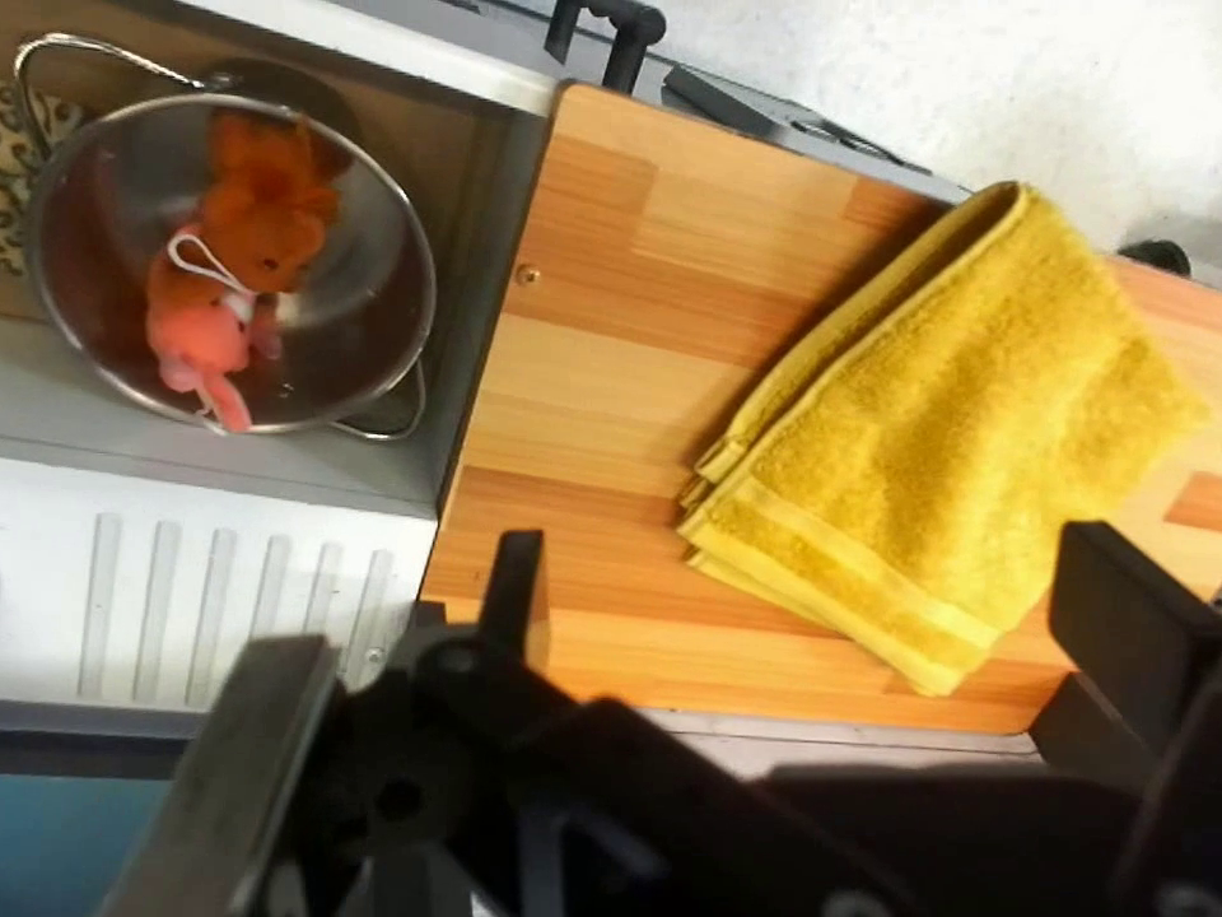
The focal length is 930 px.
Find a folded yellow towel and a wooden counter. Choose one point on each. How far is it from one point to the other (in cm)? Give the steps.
Folded yellow towel: pixel (933, 432), depth ≈ 35.6 cm
Wooden counter: pixel (614, 369), depth ≈ 32.8 cm
Offset in the image plane ≈ 12.3 cm
Depth offset = 35.6 − 32.8 = 2.8 cm
Total distance = √(offset in the image plane² + depth offset²) = √(12.3² + 2.8²) = 12.6 cm
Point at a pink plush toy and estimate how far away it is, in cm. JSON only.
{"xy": [199, 341], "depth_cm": 33.1}
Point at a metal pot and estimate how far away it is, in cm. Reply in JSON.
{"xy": [420, 255], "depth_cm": 33.1}
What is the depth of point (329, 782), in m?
0.10
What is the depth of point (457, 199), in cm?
36.4
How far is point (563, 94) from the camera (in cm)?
28.1
